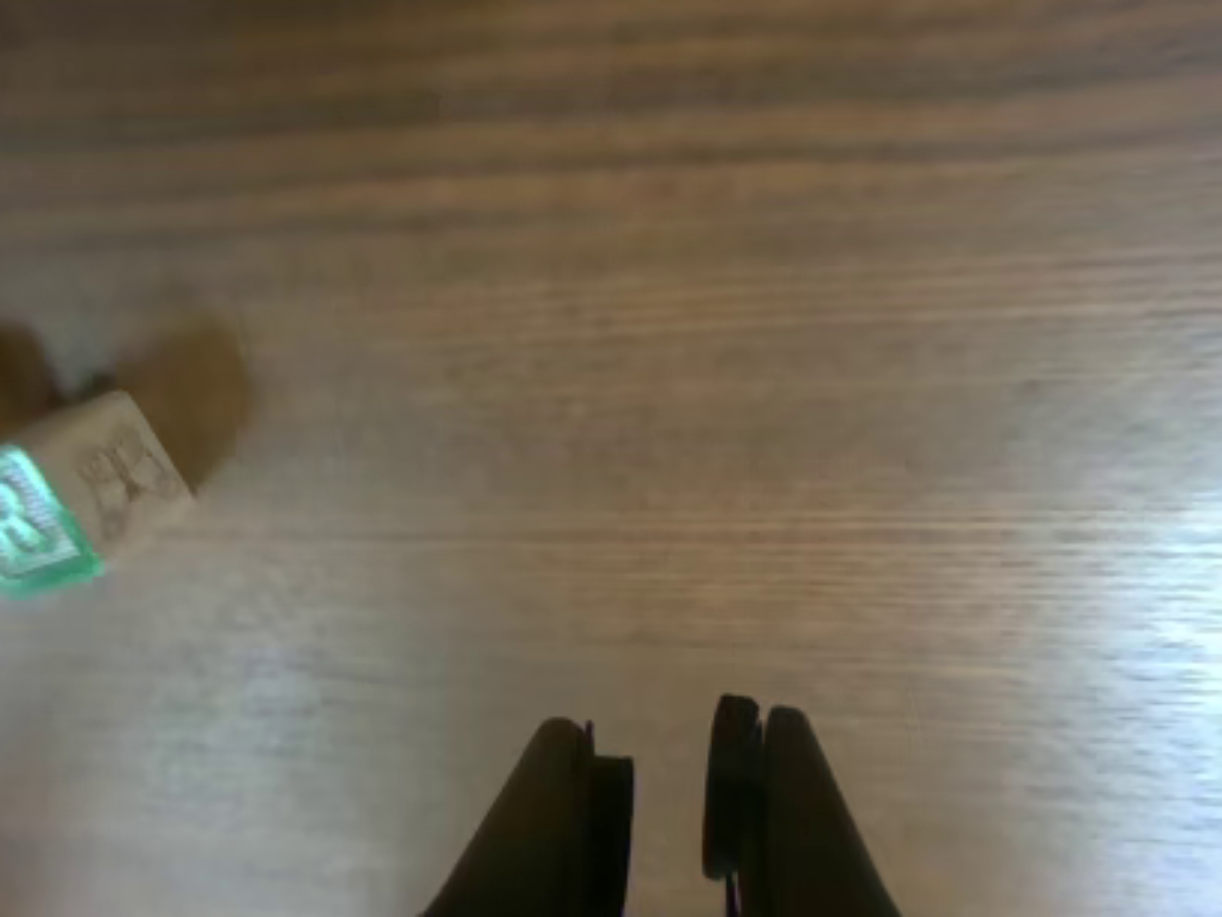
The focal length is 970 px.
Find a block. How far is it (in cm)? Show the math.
Position in the image: (64, 497)
Opposite edges: (28, 432), (103, 572)
Size in pixels = √((103 - 28)² + (572 - 432)²) = 159 px
Physical size ≈ 3.2 cm
Depth = focal length · physical size / size in pixels = 970 · 3.2 / 159 = 19.5 cm
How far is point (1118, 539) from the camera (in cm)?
18.1
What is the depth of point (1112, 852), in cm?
21.0
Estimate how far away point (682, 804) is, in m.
0.231
